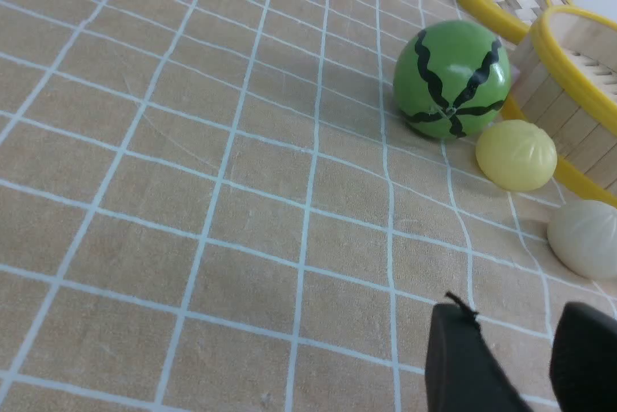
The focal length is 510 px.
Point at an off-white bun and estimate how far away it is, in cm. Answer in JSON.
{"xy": [592, 238], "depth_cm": 31.2}
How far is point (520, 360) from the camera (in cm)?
26.1
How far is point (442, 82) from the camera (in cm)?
32.0
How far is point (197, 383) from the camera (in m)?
0.20
